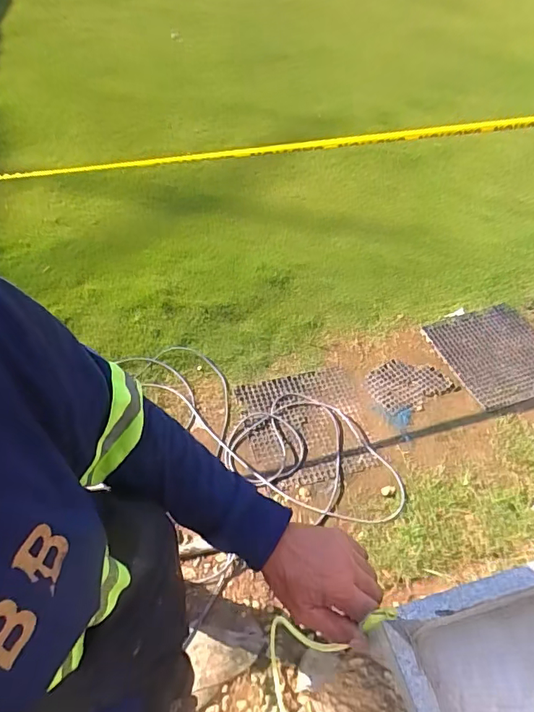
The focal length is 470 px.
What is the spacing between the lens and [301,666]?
1.22m

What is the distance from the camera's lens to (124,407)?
0.43 metres

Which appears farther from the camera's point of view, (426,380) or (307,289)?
(307,289)

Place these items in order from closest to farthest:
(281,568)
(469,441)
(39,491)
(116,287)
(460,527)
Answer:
(39,491), (281,568), (460,527), (469,441), (116,287)

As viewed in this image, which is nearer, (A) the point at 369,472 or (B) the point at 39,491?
(B) the point at 39,491

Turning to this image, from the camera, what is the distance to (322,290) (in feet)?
7.44

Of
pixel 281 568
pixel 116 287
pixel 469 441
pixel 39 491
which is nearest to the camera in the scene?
pixel 39 491

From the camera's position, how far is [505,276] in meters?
2.39

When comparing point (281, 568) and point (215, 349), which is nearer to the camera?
point (281, 568)

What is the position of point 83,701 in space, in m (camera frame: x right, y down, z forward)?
(-0.126, 0.237, 0.315)

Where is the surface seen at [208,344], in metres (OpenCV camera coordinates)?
(-0.255, -0.052, 2.050)

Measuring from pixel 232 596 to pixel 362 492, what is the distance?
1.866 feet

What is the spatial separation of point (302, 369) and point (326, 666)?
1.08 meters

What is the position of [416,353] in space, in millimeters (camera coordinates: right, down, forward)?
(658, -11, 2081)

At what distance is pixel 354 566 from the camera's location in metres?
0.48

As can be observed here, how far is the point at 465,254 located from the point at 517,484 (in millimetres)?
1368

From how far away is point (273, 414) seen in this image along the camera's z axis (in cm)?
185.8

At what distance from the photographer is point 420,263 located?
244.3cm

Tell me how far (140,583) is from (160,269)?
2143 mm

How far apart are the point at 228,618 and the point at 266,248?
5.945ft

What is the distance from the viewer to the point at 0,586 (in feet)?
0.73

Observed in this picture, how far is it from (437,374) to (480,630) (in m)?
1.61

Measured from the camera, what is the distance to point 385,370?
198.8 cm
